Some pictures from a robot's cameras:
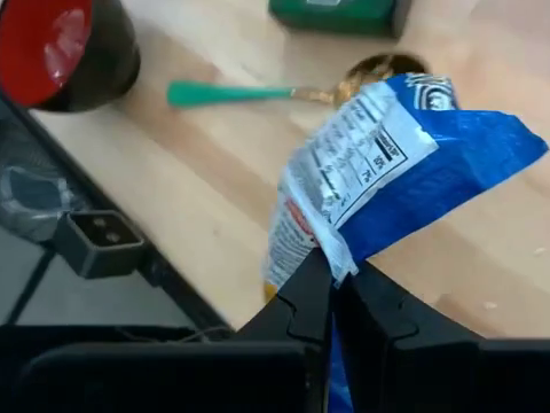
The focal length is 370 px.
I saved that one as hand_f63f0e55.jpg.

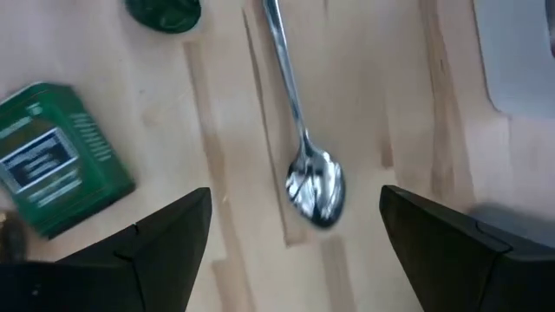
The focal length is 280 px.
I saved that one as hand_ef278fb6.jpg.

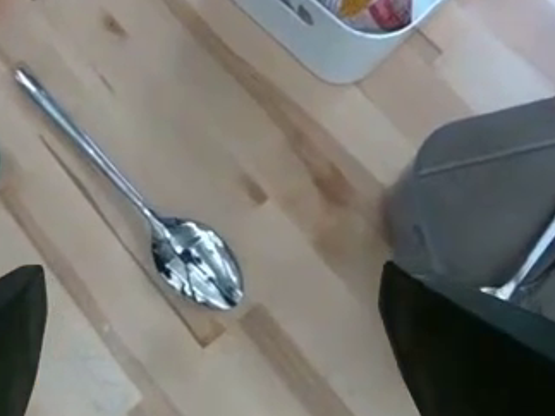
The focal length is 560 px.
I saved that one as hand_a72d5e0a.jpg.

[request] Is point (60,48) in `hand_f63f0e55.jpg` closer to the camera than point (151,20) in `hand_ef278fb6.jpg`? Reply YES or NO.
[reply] NO
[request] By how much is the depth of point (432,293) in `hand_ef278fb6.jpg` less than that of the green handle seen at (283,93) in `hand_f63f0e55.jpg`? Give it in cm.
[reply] 17.4 centimetres
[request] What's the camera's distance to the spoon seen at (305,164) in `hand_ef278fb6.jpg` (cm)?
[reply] ~19.5 centimetres
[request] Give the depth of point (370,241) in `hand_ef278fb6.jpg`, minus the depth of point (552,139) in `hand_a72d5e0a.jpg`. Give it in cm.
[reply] -15.4 centimetres
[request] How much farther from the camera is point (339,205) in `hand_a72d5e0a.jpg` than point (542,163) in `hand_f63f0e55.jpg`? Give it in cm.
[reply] 16.6 centimetres
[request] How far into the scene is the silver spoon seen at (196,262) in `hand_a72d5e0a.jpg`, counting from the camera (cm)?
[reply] ~32.5 centimetres
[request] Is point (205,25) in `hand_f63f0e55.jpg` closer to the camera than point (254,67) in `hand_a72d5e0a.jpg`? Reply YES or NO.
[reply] YES
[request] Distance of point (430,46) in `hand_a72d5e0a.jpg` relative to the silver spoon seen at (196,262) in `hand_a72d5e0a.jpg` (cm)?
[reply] ~20.1 centimetres
